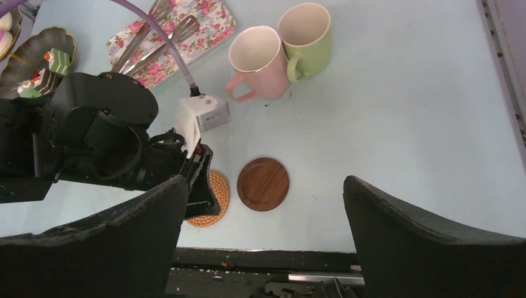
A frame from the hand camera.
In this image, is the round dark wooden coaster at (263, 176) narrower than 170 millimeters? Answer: Yes
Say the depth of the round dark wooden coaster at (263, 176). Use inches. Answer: About 17.7 inches from the camera.
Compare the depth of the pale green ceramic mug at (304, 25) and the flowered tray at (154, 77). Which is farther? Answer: The flowered tray is deeper.
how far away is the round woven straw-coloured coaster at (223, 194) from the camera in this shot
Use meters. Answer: About 0.460 meters.
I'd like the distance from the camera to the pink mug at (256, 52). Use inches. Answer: 17.1 inches from the camera.
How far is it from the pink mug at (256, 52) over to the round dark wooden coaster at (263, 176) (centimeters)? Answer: Close to 20.4 centimeters.
